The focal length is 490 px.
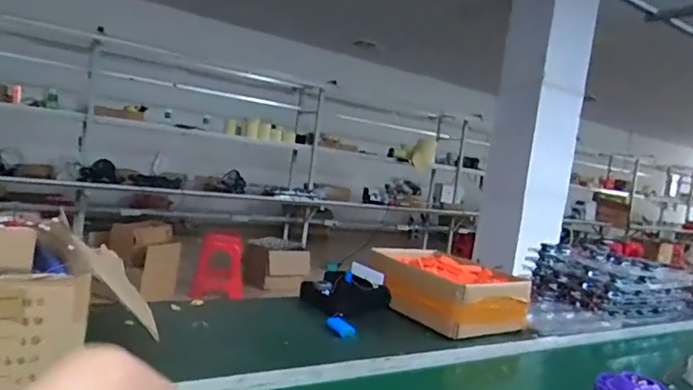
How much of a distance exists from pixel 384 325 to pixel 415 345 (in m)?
0.109

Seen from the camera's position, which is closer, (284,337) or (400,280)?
(284,337)

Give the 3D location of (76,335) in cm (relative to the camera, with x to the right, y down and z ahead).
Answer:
(-37.0, 19.2, 67.5)

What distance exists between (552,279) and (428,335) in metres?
0.672

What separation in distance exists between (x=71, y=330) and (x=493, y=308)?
86.1cm

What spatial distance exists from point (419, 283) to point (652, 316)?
852mm

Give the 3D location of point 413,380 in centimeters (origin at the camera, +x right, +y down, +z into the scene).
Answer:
(16.2, 45.2, 120.1)

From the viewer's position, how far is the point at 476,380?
1.241m

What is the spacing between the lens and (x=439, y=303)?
114.3cm

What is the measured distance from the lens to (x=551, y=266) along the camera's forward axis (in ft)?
5.317

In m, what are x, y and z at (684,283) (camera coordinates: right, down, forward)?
(1.135, 0.298, 1.655)

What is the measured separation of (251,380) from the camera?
763 mm

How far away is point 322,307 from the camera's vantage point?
1246mm

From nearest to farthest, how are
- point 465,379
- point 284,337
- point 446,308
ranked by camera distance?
1. point 284,337
2. point 446,308
3. point 465,379

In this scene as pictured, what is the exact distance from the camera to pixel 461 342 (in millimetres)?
1114

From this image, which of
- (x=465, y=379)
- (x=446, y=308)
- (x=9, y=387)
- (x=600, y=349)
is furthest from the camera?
(x=600, y=349)

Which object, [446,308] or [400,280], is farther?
[400,280]

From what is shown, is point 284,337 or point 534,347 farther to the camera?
point 534,347

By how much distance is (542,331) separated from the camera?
120.4 cm

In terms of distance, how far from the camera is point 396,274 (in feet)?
4.132

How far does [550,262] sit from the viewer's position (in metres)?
1.636

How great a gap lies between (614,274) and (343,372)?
3.298 ft

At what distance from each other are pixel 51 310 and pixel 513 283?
94.3cm
